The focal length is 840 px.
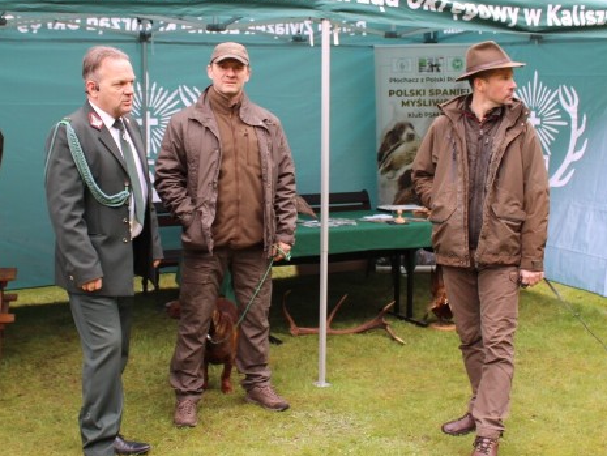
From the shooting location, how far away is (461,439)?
4241mm

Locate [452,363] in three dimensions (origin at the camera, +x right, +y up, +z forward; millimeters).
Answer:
(944, -861, 5486)

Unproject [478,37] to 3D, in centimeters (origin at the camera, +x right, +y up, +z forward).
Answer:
(161, 175, 777)

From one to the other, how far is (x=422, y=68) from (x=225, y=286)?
330 centimetres

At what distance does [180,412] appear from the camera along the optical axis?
440cm

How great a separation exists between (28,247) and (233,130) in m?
3.49

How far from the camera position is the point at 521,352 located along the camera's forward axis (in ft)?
18.9

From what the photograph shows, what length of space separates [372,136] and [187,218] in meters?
4.53

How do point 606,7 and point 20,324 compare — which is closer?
point 606,7

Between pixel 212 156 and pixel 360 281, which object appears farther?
pixel 360 281

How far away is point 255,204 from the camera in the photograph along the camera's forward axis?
432cm

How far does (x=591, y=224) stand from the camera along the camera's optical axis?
6.85m

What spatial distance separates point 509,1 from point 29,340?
3952 millimetres

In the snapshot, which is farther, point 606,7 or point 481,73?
point 606,7

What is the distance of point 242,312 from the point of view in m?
4.49

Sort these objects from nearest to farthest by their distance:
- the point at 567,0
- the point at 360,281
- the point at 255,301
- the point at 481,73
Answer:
the point at 481,73, the point at 255,301, the point at 567,0, the point at 360,281

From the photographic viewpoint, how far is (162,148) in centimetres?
424

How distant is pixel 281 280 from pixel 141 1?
4315mm

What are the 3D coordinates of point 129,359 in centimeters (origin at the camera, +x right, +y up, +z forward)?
(-114, -86, 555)

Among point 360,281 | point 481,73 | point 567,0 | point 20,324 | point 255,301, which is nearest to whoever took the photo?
point 481,73

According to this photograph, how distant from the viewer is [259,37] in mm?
7796

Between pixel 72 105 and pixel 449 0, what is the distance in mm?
3615

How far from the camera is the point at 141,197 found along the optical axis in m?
3.62
